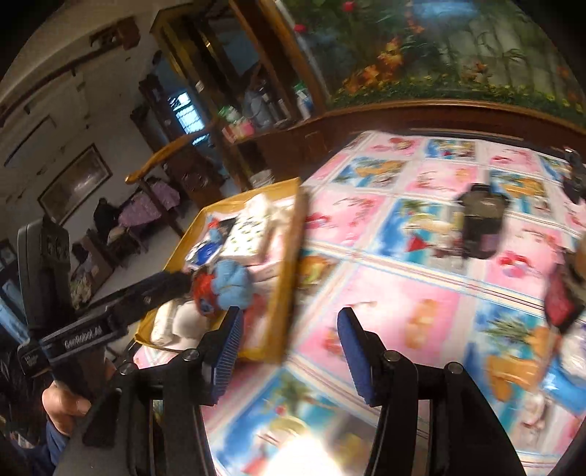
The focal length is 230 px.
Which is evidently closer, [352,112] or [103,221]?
[352,112]

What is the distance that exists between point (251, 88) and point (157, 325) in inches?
74.26

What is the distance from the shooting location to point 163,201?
320.4 cm

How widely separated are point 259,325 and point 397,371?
7.94 inches

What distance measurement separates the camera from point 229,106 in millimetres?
1769

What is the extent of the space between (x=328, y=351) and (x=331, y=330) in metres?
0.024

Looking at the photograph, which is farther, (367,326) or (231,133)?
(231,133)

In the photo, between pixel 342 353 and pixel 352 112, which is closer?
pixel 342 353

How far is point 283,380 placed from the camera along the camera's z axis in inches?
7.60

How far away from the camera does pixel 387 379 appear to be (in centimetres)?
6.6

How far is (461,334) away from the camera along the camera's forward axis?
0.147 meters

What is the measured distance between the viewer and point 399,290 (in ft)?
0.700

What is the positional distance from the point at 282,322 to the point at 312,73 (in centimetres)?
153.0

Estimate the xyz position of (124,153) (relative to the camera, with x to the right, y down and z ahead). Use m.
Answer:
(-3.611, -2.154, 3.572)

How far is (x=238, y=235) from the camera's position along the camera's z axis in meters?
0.301

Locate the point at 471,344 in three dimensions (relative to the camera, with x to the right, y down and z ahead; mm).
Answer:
(159, 80, 136)

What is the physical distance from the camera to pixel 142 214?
117.55 inches

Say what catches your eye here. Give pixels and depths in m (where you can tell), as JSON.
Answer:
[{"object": "dark red container", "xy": [560, 304]}, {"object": "blue cloth", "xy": [234, 286], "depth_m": 0.234}, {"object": "dark jar", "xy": [480, 227], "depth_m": 0.163}, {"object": "tray", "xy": [293, 256], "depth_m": 0.290}, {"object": "wooden chair", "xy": [152, 161], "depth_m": 0.711}]
